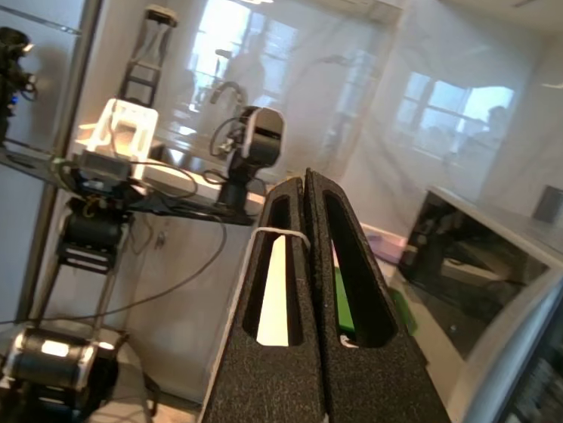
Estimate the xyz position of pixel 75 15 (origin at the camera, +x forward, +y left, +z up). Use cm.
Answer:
(134.8, 57.5, 54.9)

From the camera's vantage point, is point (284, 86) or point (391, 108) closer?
point (391, 108)

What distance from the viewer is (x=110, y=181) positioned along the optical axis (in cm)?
108.9

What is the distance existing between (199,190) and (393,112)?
59.3 centimetres

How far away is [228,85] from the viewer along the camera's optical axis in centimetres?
182.4

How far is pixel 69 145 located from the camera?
4.863 ft

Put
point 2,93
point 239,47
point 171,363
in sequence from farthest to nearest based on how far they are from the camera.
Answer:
point 239,47 > point 171,363 > point 2,93

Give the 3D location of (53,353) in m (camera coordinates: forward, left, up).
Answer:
(1.087, 0.515, -0.322)

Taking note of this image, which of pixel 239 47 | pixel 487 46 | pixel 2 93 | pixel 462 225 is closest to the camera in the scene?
pixel 462 225

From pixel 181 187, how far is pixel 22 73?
496mm

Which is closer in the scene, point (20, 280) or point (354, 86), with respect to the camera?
point (20, 280)

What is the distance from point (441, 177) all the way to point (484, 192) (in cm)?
12.4

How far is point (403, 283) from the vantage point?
73.9 cm

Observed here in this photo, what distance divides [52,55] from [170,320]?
86.5 centimetres

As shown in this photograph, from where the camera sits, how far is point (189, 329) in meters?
1.550

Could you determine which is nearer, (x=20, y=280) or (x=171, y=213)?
(x=171, y=213)

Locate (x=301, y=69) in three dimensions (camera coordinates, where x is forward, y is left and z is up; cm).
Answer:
(186.0, -7.9, 53.9)

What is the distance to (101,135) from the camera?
1235 mm

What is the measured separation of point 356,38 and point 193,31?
0.607m

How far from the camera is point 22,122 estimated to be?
1.417 metres

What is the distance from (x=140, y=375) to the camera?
1542mm

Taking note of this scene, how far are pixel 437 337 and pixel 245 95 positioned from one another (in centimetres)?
145.0

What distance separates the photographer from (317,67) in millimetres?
1858
